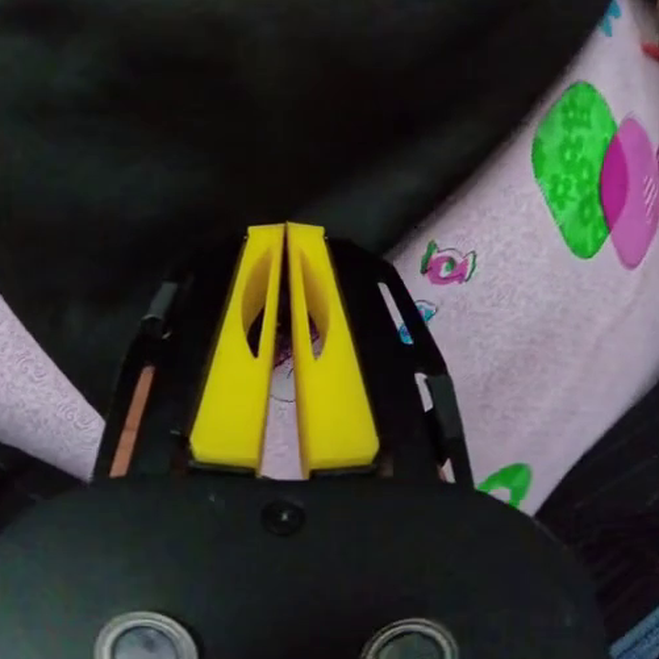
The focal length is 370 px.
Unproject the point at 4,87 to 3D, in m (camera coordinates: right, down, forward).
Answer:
(-0.158, -0.109, 0.106)

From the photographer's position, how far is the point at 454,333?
0.253 meters

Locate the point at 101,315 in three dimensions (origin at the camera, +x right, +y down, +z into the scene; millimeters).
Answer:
(-125, -3, 180)

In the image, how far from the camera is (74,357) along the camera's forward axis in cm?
18.7

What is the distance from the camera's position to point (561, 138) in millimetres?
243

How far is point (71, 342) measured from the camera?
183mm

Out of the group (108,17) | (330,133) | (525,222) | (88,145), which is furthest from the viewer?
(525,222)

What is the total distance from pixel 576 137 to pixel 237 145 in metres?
0.282

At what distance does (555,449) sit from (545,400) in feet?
0.258

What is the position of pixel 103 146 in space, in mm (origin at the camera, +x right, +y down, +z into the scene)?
(-106, -82, 136)

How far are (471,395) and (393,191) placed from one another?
16.4cm

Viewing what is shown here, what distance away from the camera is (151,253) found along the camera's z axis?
170mm

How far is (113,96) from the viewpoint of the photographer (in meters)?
0.125

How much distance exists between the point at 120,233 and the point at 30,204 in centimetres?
5.2

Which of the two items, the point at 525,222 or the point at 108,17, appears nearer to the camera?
the point at 108,17

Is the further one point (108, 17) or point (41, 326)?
point (41, 326)

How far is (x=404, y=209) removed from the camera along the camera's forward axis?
8.25 inches

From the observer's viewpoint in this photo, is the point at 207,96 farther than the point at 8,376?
No

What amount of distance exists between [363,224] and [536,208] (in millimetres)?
148

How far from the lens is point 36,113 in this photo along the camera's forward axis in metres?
0.118

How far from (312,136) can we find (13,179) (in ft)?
0.519

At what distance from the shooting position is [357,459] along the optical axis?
0.072m

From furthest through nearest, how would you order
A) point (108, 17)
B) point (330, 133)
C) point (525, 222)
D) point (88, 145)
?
point (525, 222) > point (330, 133) > point (88, 145) > point (108, 17)
